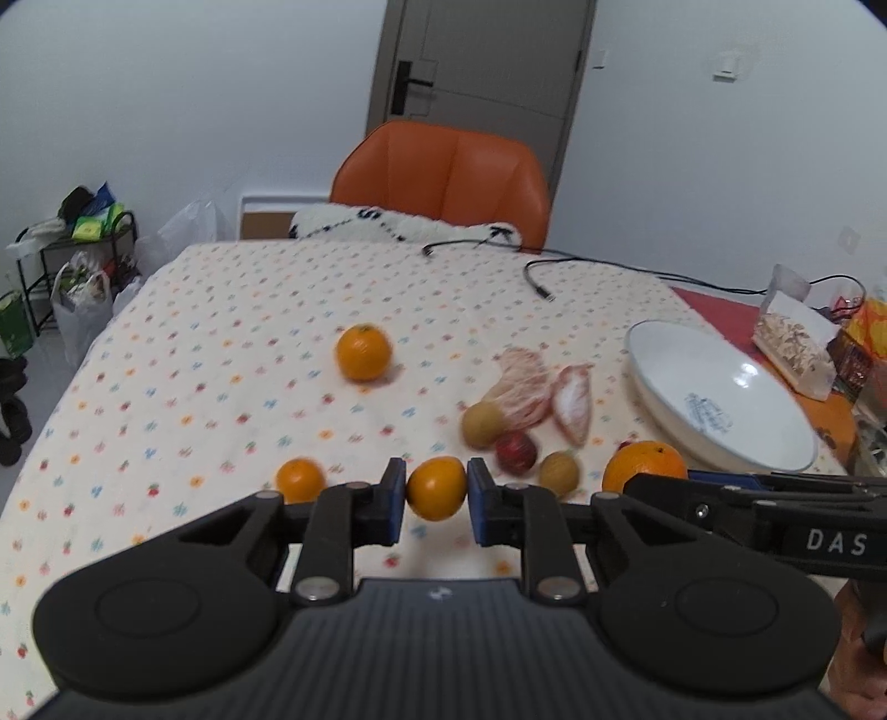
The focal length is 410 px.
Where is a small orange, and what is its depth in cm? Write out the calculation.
Pixel: (361, 348)
Edges: (354, 325), (372, 379)
Span in the image = √((372 - 354)² + (379 - 325)²) = 57 px
Real span ≈ 3.8 cm
Depth = focal length · real span / span in the image = 410 · 3.8 / 57 = 27.3 cm
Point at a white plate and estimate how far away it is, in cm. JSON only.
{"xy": [722, 406], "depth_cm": 32.2}
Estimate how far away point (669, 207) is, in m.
1.100
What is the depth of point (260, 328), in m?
0.313
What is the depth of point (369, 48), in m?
1.222
